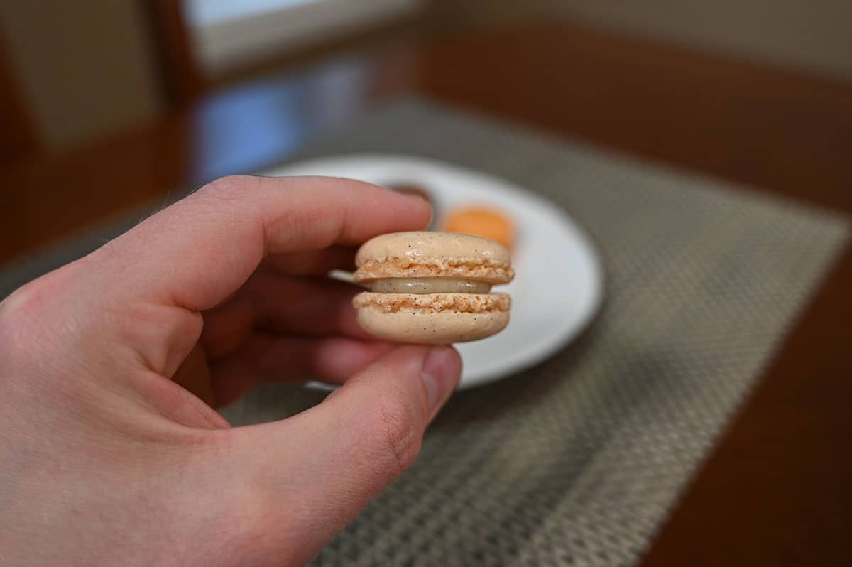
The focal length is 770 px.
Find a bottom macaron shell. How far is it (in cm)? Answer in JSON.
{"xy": [431, 324], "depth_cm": 22.2}
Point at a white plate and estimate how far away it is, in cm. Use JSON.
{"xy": [537, 257], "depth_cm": 38.6}
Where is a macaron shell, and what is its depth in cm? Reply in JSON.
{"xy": [433, 256], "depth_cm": 22.9}
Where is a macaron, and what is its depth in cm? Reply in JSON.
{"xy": [433, 286], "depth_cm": 23.5}
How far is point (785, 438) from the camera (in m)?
0.299
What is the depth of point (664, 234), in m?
0.419
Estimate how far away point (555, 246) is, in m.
0.388
